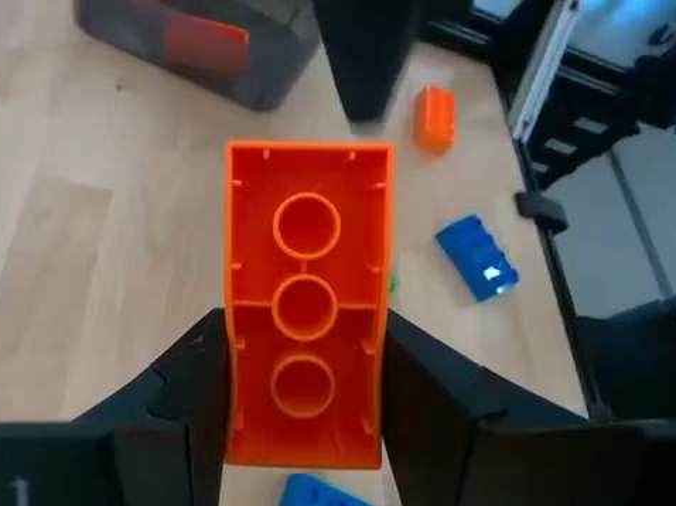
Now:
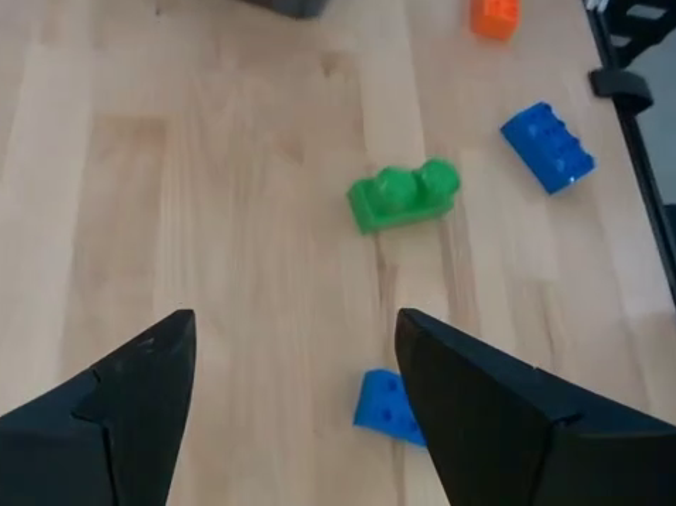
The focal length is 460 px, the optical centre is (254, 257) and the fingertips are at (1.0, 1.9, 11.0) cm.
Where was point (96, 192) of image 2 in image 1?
[25, 254]
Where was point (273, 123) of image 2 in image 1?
[219, 208]
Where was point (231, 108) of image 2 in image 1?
[177, 188]
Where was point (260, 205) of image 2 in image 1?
[197, 289]
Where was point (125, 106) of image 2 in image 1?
[69, 171]
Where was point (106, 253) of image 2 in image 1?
[25, 321]
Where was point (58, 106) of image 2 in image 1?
[0, 162]
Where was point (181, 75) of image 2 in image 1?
[133, 149]
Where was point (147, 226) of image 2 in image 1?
[74, 297]
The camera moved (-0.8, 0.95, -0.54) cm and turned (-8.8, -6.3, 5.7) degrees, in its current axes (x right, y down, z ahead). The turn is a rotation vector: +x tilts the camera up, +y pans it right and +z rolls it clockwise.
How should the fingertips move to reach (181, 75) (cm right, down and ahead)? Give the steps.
Same point in image 1: (133, 149)
Lens distortion: small, but the shift is too small to rely on once the turn is undone
Depth ≈ 31.7 cm
Right of the camera ≈ -5.0 cm
Down from the camera ≈ -12.7 cm
Offset = (right, down, depth) − fingertips = (-5.0, -12.7, 31.7) − (1.0, 1.9, 11.0) = (-6.0, -14.6, 20.7) cm
Between the fingers? no
